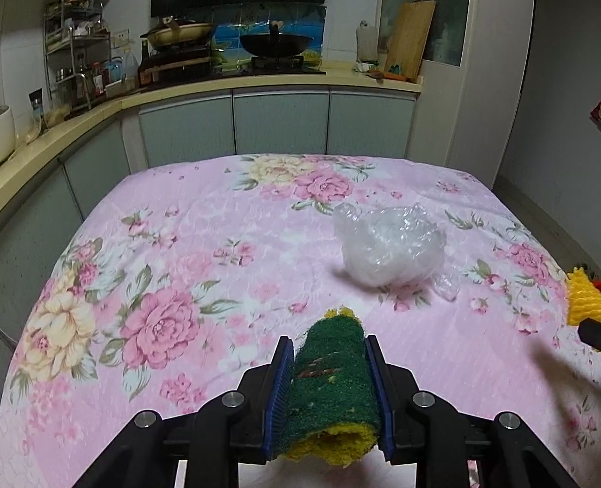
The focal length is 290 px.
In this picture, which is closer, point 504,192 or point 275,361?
point 275,361

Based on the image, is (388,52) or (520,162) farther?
(520,162)

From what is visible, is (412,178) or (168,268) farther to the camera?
(412,178)

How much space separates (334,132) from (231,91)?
1.425 feet

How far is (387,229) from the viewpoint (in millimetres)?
218

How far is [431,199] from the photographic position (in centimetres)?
37.4

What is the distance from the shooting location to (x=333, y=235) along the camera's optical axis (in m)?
0.310

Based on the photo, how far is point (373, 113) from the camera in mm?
1074

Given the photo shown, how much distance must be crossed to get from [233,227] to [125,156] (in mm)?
949

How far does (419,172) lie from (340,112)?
2.380 feet

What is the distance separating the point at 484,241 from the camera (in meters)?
0.308

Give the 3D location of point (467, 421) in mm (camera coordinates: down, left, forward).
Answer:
(50, -47, 61)

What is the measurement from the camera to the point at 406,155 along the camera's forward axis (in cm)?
122.4

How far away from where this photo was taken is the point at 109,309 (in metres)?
0.224

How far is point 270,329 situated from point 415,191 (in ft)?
0.955

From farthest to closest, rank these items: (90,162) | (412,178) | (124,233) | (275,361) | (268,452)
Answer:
(90,162) > (412,178) > (124,233) > (275,361) > (268,452)

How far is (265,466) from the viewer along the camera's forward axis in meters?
0.134

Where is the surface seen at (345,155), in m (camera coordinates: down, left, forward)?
(-0.378, -0.182, 1.177)

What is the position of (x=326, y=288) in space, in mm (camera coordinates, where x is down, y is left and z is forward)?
(39, -23, 251)

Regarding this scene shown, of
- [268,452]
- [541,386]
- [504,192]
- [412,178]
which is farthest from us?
[504,192]

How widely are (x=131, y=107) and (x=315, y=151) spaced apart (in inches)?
29.95

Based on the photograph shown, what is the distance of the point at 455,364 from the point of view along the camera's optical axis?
0.186m

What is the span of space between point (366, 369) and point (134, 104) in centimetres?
115.4
